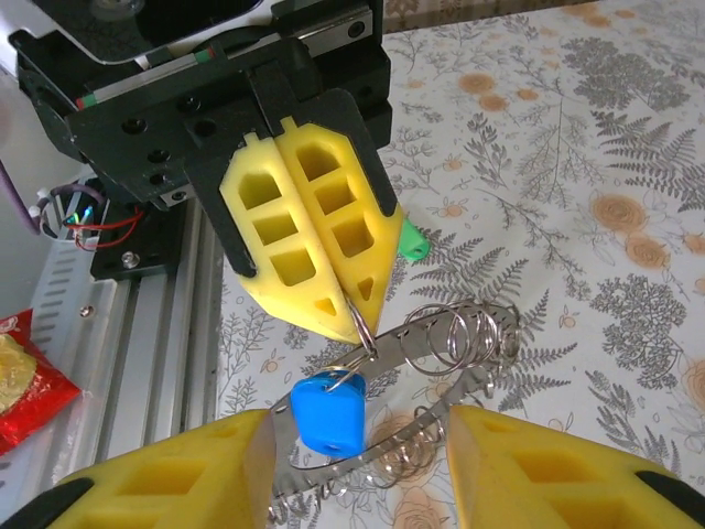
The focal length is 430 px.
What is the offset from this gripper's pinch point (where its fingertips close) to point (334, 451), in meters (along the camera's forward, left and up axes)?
(0.046, 0.008, -0.025)

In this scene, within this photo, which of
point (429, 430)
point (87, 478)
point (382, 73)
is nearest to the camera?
point (87, 478)

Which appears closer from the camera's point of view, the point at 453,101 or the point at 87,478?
the point at 87,478

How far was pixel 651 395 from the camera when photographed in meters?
0.26

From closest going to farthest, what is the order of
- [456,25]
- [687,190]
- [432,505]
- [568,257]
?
[432,505] → [568,257] → [687,190] → [456,25]

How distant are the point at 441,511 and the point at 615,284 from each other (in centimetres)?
19.7

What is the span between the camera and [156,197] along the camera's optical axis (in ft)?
0.50

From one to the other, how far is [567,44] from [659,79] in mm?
110

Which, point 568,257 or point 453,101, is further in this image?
point 453,101

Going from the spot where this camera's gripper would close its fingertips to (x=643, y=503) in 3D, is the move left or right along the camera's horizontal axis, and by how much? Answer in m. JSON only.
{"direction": "right", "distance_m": 0.037}

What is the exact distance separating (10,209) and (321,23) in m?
0.43

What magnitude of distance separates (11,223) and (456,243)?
0.41 m

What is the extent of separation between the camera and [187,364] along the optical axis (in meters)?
0.30

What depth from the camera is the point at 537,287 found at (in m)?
0.31

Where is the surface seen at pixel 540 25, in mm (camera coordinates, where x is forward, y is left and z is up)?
(534, -232, 299)

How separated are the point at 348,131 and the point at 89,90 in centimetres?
7.3

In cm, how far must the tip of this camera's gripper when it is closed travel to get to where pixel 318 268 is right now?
4.5

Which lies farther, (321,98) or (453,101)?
(453,101)

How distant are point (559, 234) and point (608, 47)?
0.30 metres

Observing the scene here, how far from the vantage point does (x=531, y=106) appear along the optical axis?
437 millimetres

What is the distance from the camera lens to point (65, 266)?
14.23 inches

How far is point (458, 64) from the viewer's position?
49.7 centimetres

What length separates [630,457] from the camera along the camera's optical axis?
0.219 ft

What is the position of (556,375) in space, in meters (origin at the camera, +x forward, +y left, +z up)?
(0.269, -0.127, -0.070)

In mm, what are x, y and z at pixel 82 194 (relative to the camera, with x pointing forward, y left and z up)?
(419, 269, 68)

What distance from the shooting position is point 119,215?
0.38 meters

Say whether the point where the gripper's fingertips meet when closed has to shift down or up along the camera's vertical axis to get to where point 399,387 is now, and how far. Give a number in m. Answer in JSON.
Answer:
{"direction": "down", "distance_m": 0.043}
